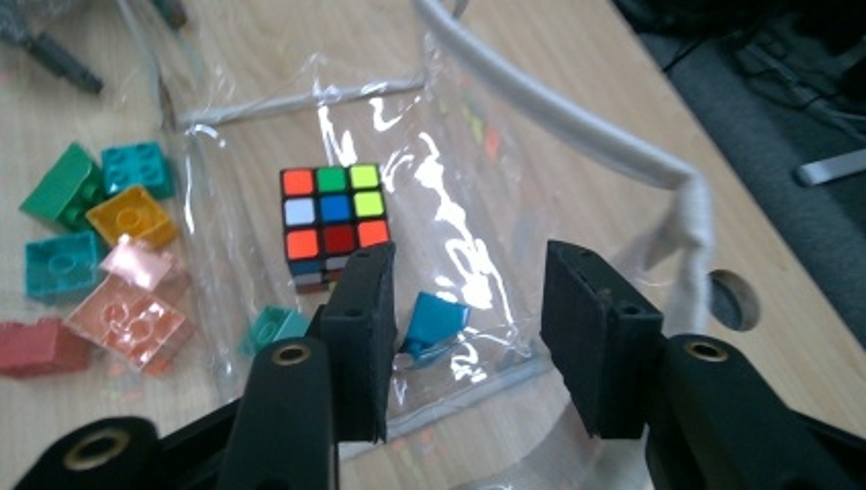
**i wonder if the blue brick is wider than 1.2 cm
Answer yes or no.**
Yes

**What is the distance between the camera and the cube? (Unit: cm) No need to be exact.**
Approximately 24 cm

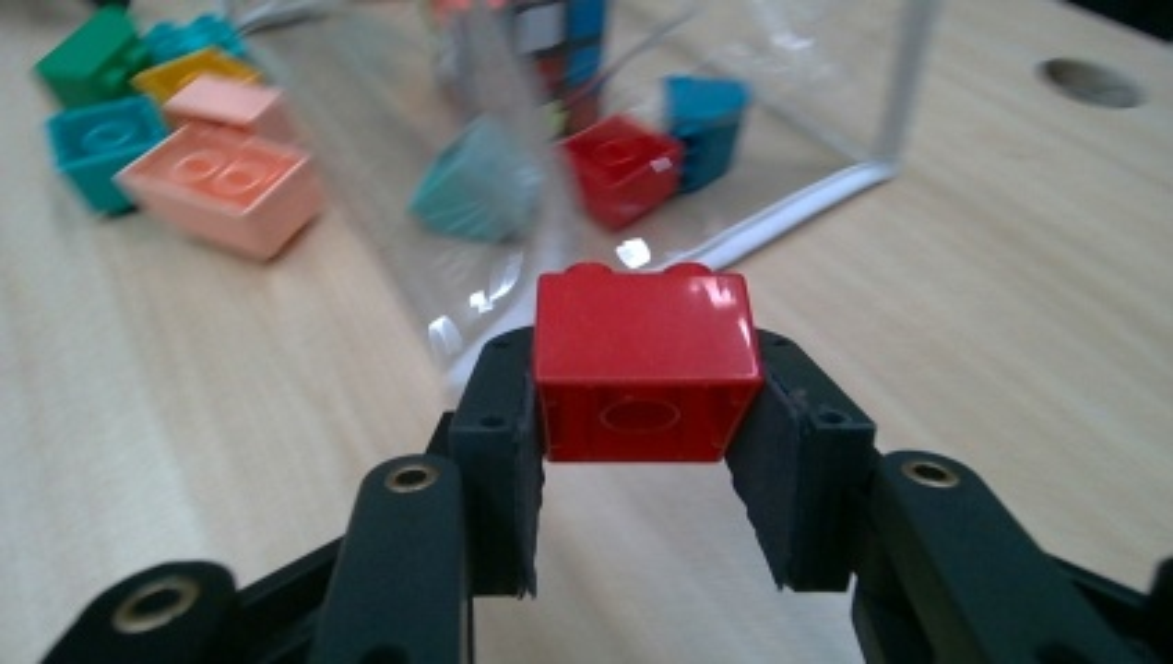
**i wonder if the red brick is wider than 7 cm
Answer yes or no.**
No

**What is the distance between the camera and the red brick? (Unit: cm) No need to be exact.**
Approximately 8 cm

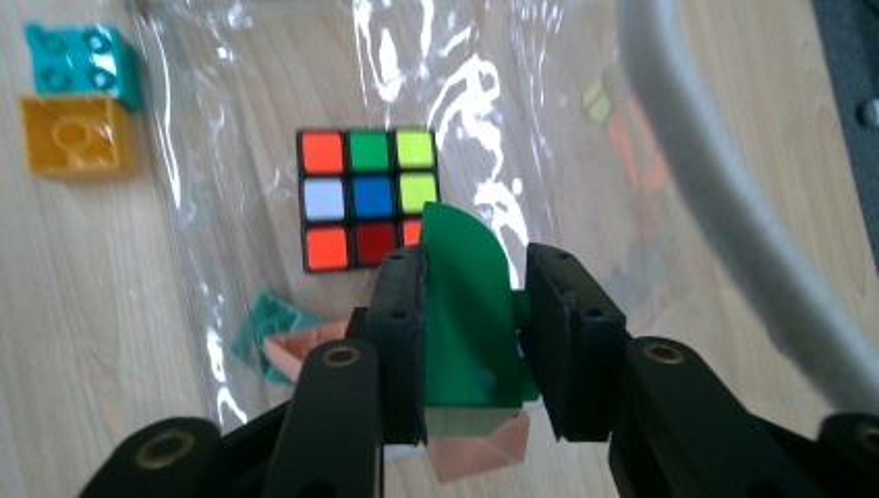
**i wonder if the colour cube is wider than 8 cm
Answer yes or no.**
No

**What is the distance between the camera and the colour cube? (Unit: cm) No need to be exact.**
Approximately 18 cm

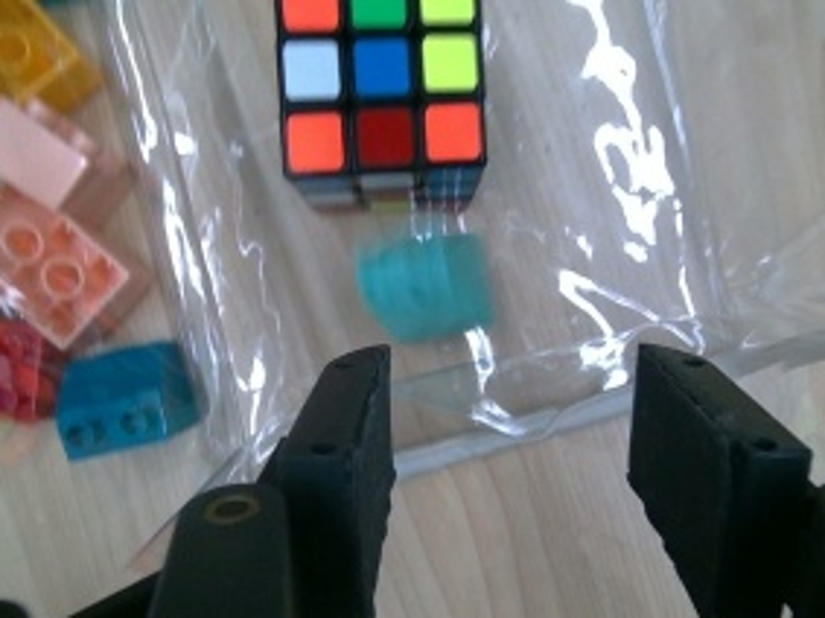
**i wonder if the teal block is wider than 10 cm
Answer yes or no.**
No

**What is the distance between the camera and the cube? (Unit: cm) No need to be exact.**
Approximately 17 cm

